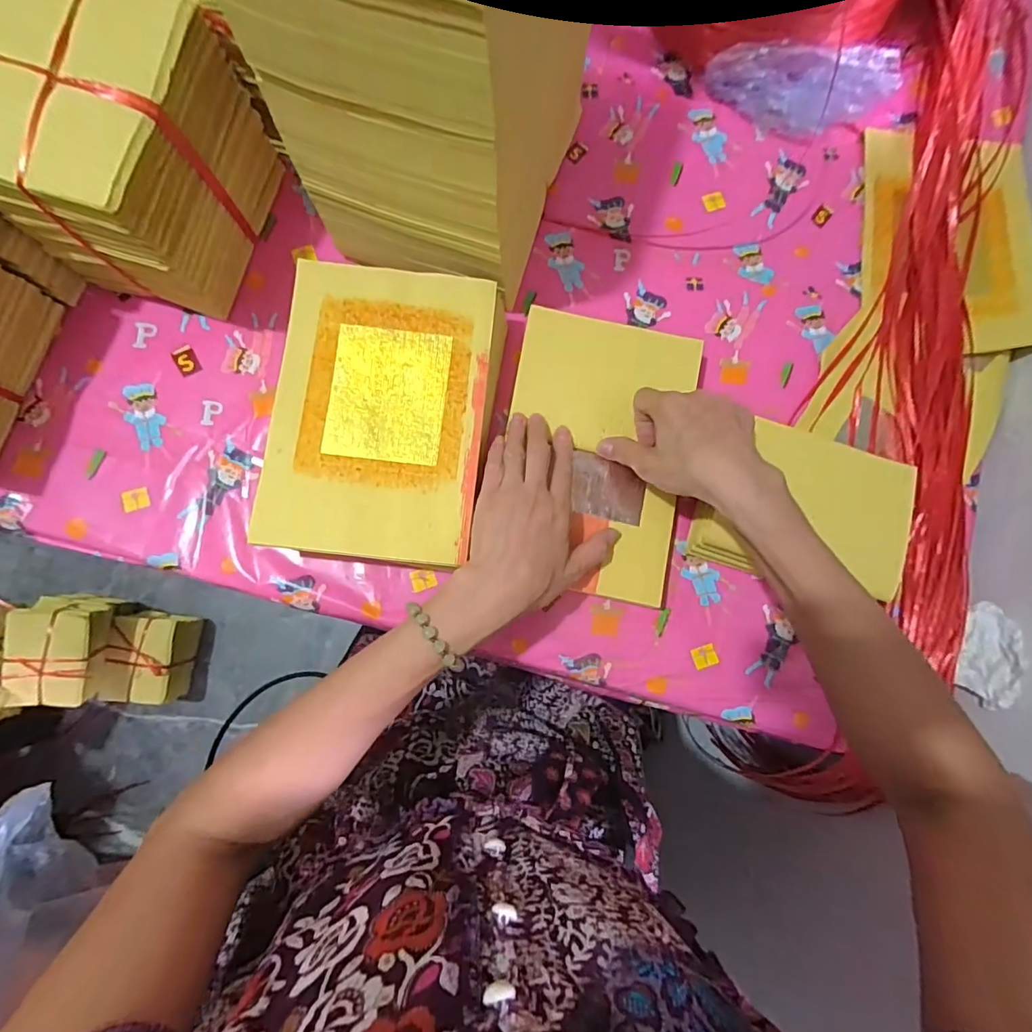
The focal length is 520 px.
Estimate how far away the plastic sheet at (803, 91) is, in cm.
50.5
